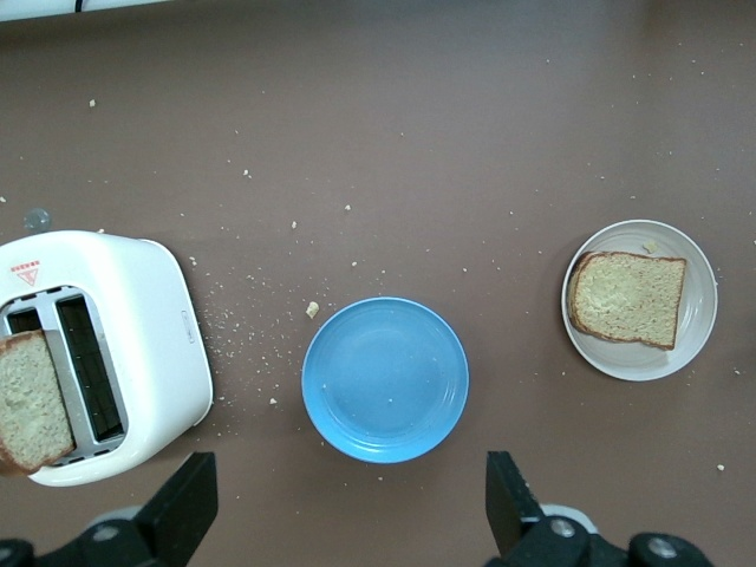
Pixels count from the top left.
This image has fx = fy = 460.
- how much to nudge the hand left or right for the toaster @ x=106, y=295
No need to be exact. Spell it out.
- left by twenty-three centimetres
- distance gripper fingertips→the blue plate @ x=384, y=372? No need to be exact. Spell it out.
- forty centimetres
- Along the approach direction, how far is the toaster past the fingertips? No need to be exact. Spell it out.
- twenty-three centimetres
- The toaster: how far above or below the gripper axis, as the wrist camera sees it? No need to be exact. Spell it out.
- up by four centimetres
